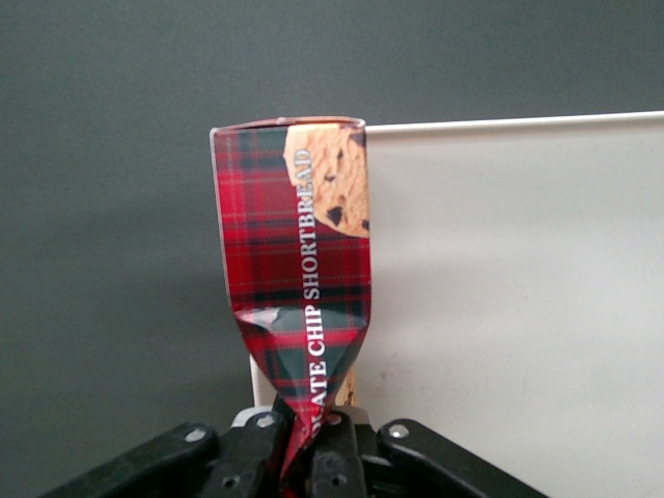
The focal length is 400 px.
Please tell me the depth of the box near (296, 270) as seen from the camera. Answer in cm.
10.2 cm.

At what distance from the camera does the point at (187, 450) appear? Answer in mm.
102 mm.

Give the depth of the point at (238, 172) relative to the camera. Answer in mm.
98 mm.

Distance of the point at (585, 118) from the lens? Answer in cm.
19.7 cm.

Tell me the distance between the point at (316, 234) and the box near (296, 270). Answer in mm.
10 mm.

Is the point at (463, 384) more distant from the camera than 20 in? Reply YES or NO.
NO.

